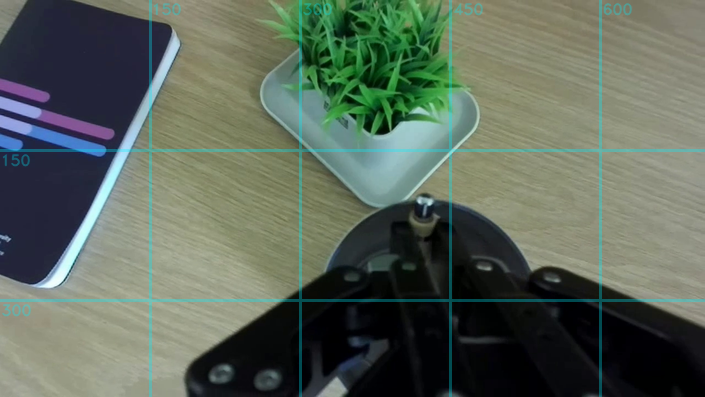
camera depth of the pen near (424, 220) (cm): 16.0
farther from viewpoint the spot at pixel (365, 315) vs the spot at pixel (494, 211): spot at pixel (494, 211)
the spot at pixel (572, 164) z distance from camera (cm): 28.4
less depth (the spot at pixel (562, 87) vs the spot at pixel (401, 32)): spot at pixel (401, 32)
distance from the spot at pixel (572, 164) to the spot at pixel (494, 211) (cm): 6.7
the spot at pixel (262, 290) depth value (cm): 26.2
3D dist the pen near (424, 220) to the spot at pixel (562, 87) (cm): 21.1
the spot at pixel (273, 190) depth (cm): 28.0
